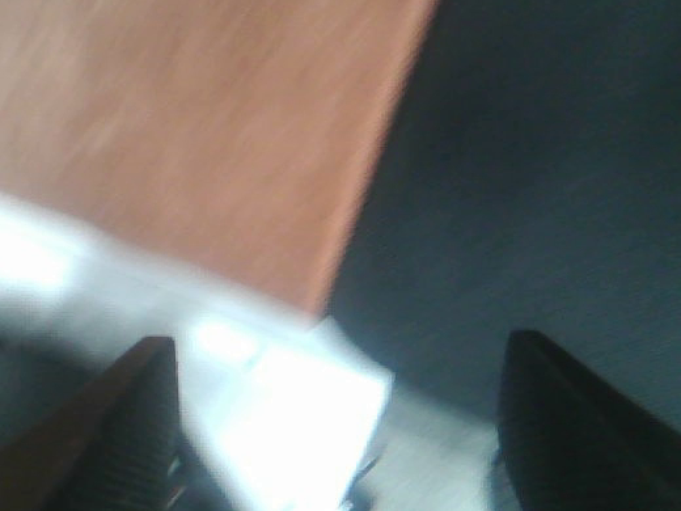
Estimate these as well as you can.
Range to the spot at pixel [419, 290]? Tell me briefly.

Roughly 222 mm.

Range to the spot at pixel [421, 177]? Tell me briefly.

Roughly 200 mm.

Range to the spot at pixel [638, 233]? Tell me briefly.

Roughly 196 mm.

